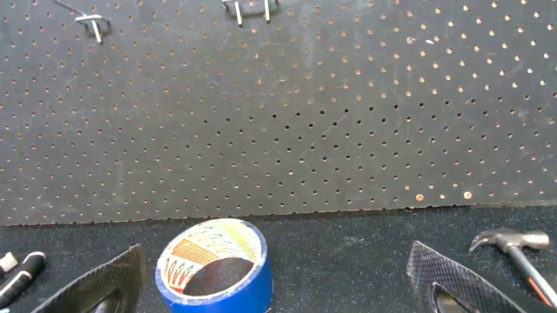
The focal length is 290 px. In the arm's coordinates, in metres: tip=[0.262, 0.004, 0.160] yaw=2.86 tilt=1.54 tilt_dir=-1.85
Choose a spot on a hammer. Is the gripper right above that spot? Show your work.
Hammer: at (507, 238)
Going straight down, the gripper lands: below the image
Gap right in the image ≈ 0.199 m
Gap up in the image ≈ 0.123 m
Image right, in the arm's axes = (cos(yaw), sin(yaw)) = (cos(2.86), sin(2.86)) = (-0.961, 0.278)
Image up, in the arm's axes = (-sin(yaw), cos(yaw)) = (-0.278, -0.961)
Move = gap right × image right + gap up × image up = 0.199 × (-0.961, 0.278) + 0.123 × (-0.278, -0.961) = (-0.225, -0.063) m
Target = tip + move = (0.262, 0.004) + (-0.225, -0.063) = (0.037, -0.059) m
Distance to move = √((-0.225)² + (-0.063)²) = 0.234 m
Lined up (within 0.02 m)? 0.234 ≥ 0.02, so no
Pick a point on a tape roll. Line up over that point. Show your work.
Tape roll: at (213, 277)
Going straight down, the gripper lands: below the image
Gap right in the image ≈ -0.080 m
Gap up in the image ≈ 0.108 m
Image right, in the arm's axes = (cos(yaw), sin(yaw)) = (cos(2.86), sin(2.86)) = (-0.961, 0.278)
Image up, in the arm's axes = (-sin(yaw), cos(yaw)) = (-0.278, -0.961)
Move = gap right × image right + gap up × image up = -0.080 × (-0.961, 0.278) + 0.108 × (-0.278, -0.961) = (0.047, -0.126) m
Target = tip + move = (0.262, 0.004) + (0.047, -0.126) = (0.309, -0.122) m
Distance to move = √(0.047² + (-0.126)²) = 0.134 m
Lined up before the move (within 0.02 m)? 0.134 ≥ 0.02, so no
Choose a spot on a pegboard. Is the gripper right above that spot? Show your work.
Pegboard: at (359, 104)
Going straight down, the gripper lands: below the image
Gap right in the image ≈ 0.079 m
Gap up in the image ≈ 0.217 m
Image right, in the arm's axes = (cos(yaw), sin(yaw)) = (cos(2.86), sin(2.86)) = (-0.961, 0.278)
Image up, in the arm's axes = (-sin(yaw), cos(yaw)) = (-0.278, -0.961)
Move = gap right × image right + gap up × image up = 0.079 × (-0.961, 0.278) + 0.217 × (-0.278, -0.961) = (-0.136, -0.187) m
Target = tip + move = (0.262, 0.004) + (-0.136, -0.187) = (0.126, -0.183) m
Distance to move = √((-0.136)² + (-0.187)²) = 0.231 m
Lined up (within 0.02 m)? 0.231 ≥ 0.02, so no
